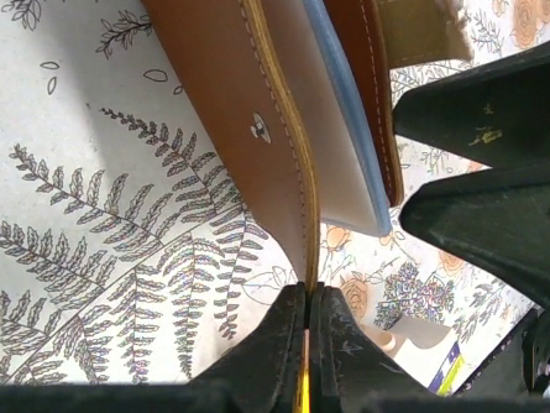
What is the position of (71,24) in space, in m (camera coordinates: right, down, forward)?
(-0.058, -0.053, 0.161)

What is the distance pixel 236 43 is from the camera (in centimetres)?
13.8

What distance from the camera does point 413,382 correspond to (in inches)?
3.01

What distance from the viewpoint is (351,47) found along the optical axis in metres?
0.149

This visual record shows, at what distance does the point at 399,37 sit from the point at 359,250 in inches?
5.42

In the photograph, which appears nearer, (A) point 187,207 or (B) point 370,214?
(B) point 370,214

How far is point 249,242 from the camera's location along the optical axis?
21.5cm

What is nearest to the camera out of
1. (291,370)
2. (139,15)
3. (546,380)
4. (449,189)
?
(291,370)

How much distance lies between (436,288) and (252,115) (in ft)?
0.702

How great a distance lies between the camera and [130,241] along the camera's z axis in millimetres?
180

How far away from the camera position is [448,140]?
160 millimetres

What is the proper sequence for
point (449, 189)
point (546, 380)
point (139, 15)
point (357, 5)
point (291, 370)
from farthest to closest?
point (546, 380), point (139, 15), point (357, 5), point (449, 189), point (291, 370)

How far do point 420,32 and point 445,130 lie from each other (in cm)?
3.2

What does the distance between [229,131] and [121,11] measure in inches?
1.91

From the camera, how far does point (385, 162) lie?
0.156 m

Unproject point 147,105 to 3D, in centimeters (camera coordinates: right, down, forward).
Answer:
(-4.1, -3.3, 17.9)

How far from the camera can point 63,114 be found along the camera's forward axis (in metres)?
0.162

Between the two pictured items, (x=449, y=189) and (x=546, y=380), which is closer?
(x=449, y=189)

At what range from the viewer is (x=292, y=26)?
0.412 feet

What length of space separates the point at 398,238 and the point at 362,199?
0.476ft

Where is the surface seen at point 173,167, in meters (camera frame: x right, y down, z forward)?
(-0.034, -0.013, 0.188)

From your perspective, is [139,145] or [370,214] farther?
[139,145]

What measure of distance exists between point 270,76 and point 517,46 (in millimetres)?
304
